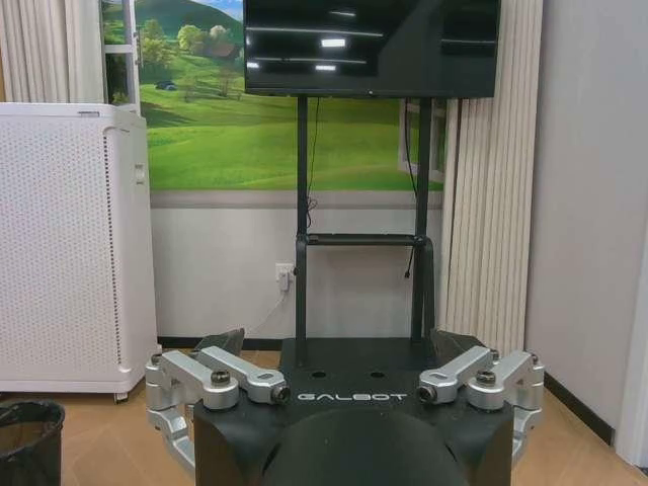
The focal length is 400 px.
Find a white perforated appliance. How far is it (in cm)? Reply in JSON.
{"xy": [77, 298], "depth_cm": 137.3}
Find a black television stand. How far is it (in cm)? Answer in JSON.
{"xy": [419, 242], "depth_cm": 159.4}
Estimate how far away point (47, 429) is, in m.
0.97
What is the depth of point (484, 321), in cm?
174.0
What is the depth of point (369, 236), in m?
1.72
